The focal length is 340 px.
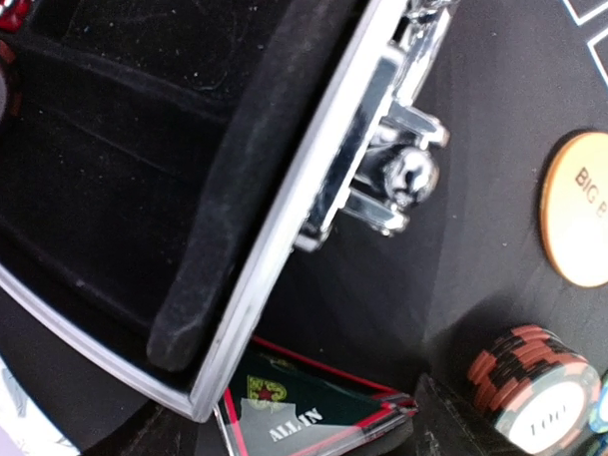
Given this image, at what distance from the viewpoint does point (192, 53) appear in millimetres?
70

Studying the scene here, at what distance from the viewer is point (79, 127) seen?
0.074 meters

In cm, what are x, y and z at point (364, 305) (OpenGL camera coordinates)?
(1.6, -2.1, -8.9)

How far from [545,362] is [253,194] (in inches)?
3.39

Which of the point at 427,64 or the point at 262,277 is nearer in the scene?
the point at 262,277

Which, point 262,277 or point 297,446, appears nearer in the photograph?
point 262,277

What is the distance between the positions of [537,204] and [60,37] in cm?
14.5

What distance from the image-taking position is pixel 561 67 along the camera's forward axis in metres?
0.074

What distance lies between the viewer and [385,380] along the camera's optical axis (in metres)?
0.092

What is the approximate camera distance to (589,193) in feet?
0.252

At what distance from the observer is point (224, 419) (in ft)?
0.252

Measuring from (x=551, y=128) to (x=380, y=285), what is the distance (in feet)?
0.224

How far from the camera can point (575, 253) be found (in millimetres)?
80

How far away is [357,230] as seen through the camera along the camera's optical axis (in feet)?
0.279

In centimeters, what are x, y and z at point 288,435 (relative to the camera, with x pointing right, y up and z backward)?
(-0.4, -5.3, -7.5)

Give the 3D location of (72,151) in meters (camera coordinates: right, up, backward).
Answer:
(-0.063, 0.021, -0.076)

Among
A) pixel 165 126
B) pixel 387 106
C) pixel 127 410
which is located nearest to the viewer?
pixel 387 106

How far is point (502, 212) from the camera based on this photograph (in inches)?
3.26

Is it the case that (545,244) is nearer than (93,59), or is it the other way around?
(93,59)

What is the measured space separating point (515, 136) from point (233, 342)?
8.6cm

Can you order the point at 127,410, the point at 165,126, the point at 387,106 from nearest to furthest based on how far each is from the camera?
the point at 387,106 < the point at 165,126 < the point at 127,410

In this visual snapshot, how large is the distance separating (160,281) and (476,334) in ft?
0.284

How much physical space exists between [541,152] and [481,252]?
35 millimetres
